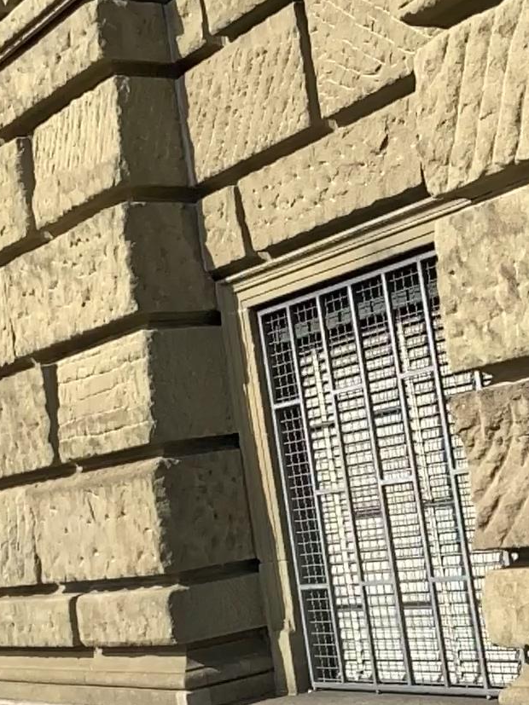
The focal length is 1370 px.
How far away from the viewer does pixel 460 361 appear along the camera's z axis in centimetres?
374

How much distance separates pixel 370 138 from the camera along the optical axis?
4663 millimetres

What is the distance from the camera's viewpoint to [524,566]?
11.9 ft

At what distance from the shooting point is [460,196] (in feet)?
12.4
